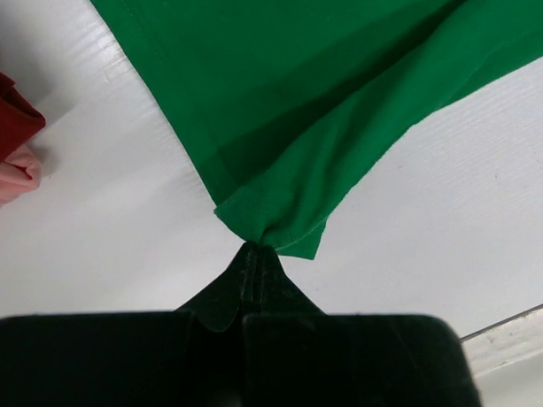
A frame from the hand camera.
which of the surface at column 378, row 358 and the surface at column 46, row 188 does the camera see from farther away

Given the surface at column 378, row 358 and the surface at column 46, row 188, the farther one from the lens is the surface at column 46, row 188.

